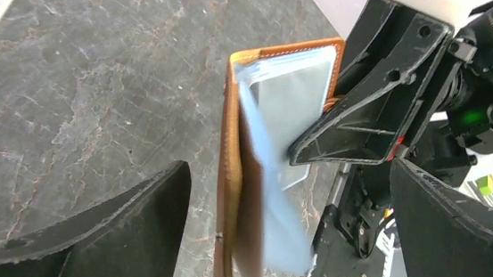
> so is the card holder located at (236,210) left of the tool tip or what
yep
> distance from camera to the card holder in inches? Just the number.
5.4
